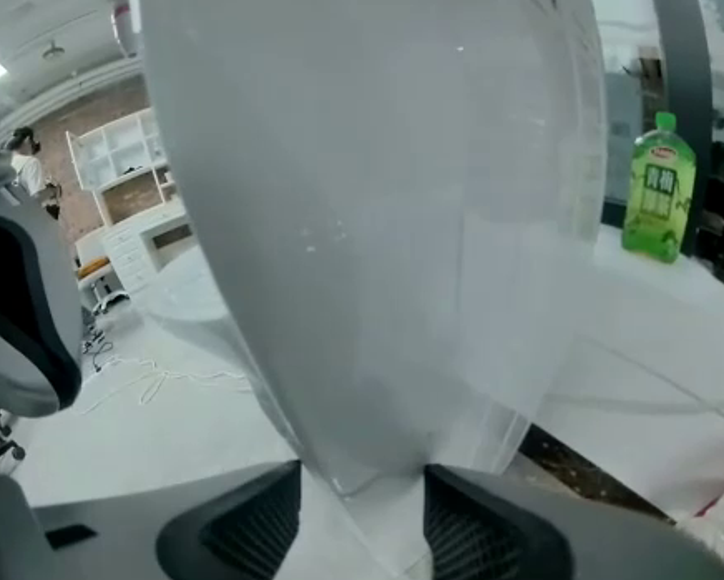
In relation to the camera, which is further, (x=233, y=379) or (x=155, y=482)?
(x=233, y=379)

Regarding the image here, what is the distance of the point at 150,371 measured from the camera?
84.3 centimetres

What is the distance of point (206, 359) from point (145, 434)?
1.182 feet

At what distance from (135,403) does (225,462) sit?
57.4cm

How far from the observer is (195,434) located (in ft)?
1.745

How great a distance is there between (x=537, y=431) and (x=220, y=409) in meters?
0.789

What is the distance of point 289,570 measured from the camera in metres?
0.241

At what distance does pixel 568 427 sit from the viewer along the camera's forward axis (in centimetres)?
30.9

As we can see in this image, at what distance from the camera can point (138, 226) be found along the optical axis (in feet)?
6.487

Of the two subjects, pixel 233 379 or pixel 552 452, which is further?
pixel 233 379

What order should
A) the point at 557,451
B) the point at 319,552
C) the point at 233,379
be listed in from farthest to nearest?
the point at 233,379
the point at 557,451
the point at 319,552

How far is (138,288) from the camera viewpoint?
202.0 cm

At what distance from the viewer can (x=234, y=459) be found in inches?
17.94

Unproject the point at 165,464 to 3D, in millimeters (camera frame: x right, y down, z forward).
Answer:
(-523, 429, 446)

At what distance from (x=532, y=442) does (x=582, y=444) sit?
0.098 m

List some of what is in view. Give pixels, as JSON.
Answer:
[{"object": "green labelled bottle", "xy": [663, 188]}]

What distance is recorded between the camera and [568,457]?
30.1 cm

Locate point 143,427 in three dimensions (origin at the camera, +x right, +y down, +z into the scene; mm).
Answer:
(-707, 405, 563)
